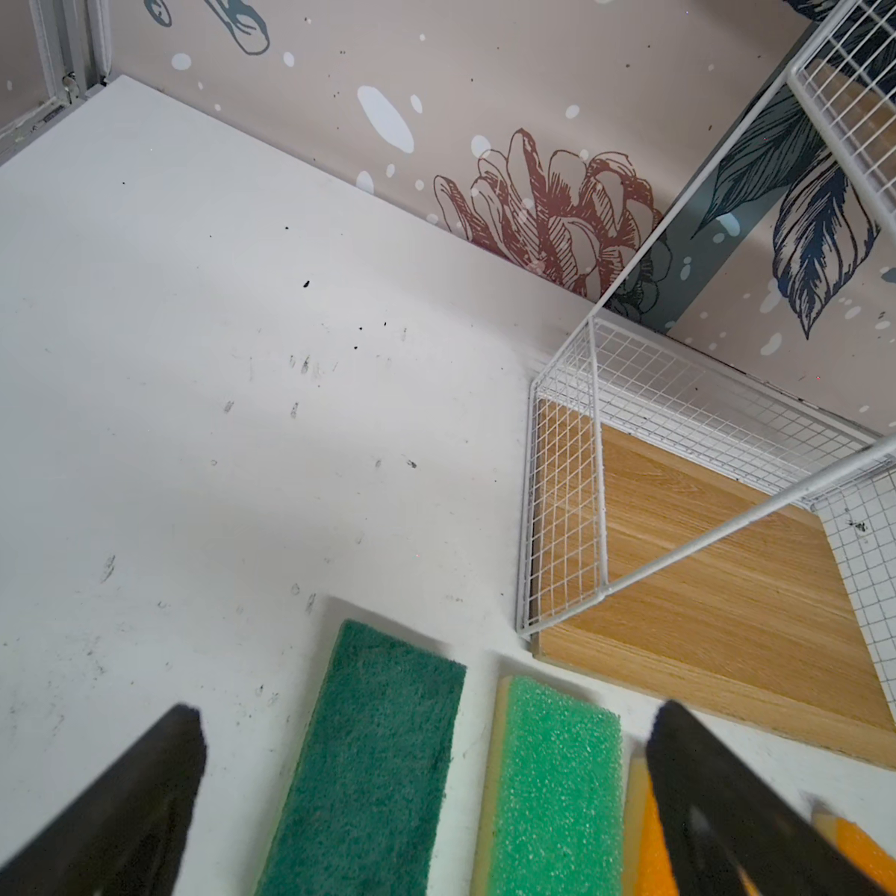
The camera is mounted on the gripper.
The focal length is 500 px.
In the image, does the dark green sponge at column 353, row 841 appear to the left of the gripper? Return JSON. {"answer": true}
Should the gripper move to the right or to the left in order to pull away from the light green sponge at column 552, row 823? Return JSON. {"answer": "left"}
